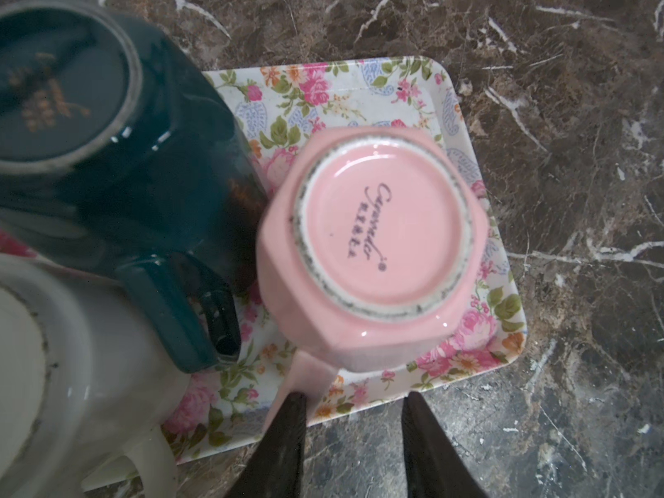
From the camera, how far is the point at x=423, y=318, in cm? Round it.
7
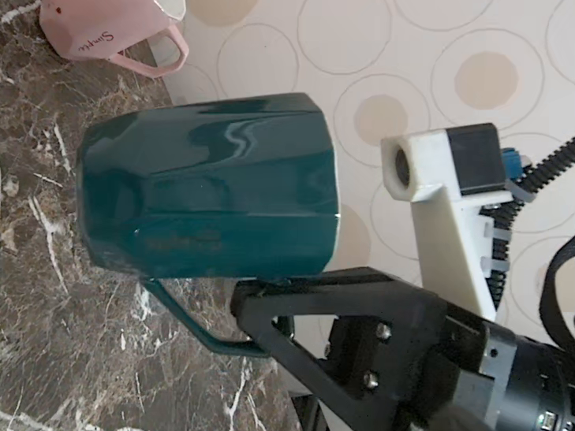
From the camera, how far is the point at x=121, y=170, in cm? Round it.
22
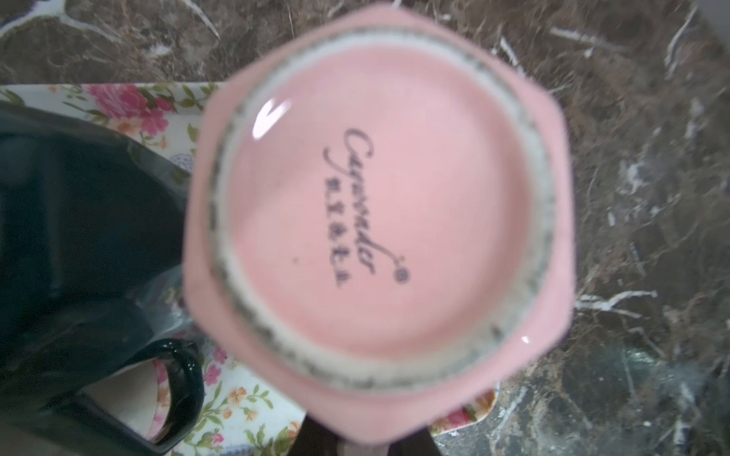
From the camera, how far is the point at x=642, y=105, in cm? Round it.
24
